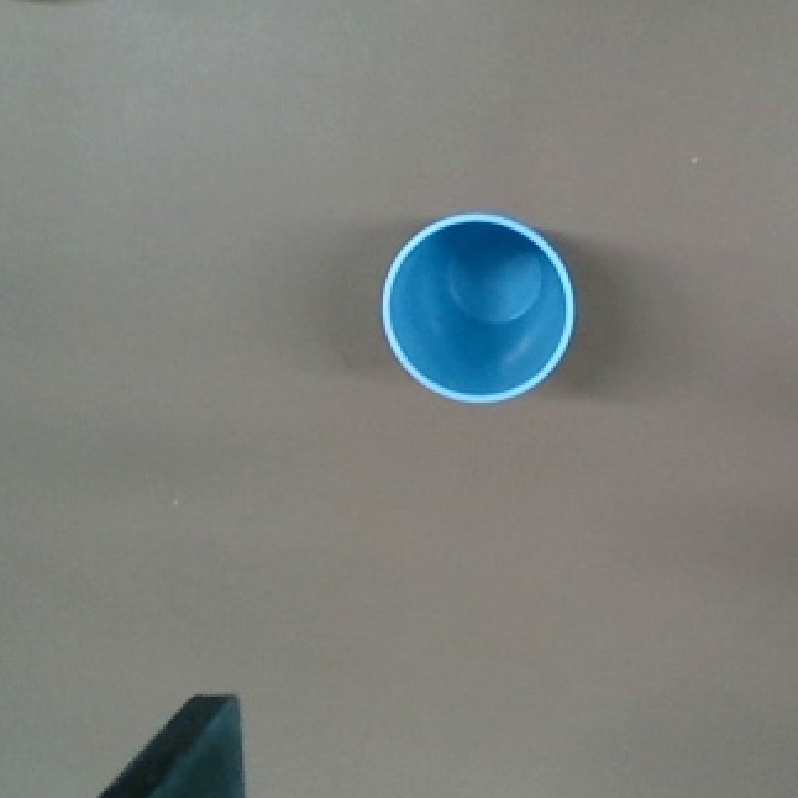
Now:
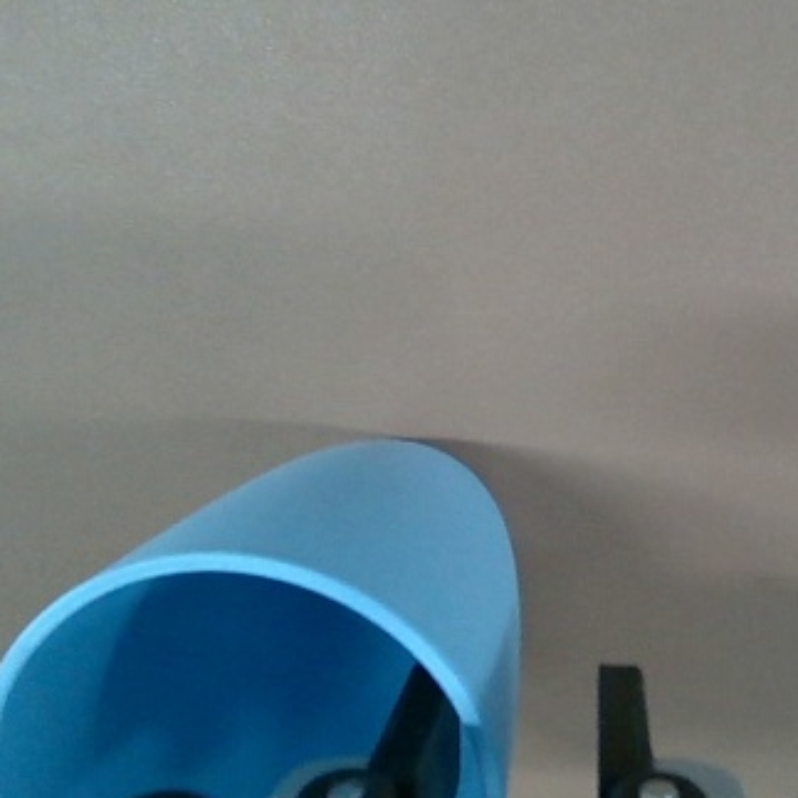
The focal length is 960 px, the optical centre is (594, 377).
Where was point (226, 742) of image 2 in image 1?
[437, 338]
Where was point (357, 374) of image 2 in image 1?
[476, 192]
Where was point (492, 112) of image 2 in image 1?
[545, 65]
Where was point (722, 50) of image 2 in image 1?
[651, 38]
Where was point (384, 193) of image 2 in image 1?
[492, 103]
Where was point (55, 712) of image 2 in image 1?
[398, 290]
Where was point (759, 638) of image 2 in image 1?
[670, 323]
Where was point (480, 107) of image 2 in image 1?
[539, 63]
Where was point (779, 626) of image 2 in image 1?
[680, 317]
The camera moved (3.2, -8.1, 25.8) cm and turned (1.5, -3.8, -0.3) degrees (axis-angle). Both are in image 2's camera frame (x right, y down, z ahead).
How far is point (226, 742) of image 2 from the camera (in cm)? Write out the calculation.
Same point in image 1: (437, 338)
Lens distortion: small
Without the rotation = (437, 338) rotated by (-1.5, 3.8, 0.3) degrees = (502, 363)
Shift in y = 363 − 742 = -379 px
Pixels from centre = 363 − 377 = -14 px
Depth = (focal length × move down − pixels from centre × move ahead) / shift = (960 × (-8.1) − (-14) × 25.8) / (-379) = (-7776 − (-361.2)) / (-379) = -7414.8 / (-379) = 19.6 cm
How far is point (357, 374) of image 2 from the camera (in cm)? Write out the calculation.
Same point in image 1: (476, 192)
Lens distortion: small
Without the rotation = (476, 192) rotated by (-1.5, 3.8, 0.3) degrees = (541, 219)
Shift in x = 541 − 357 = 184 px
Pixels from centre = 541 − 594 = -53 px
Depth = (focal length × move right − pixels from centre × move ahead) / shift = (960 × 3.2 − (-53) × 25.8) / 184 = (3072 − (-1367.4)) / 184 = 4439.4 / 184 = 24.1 cm
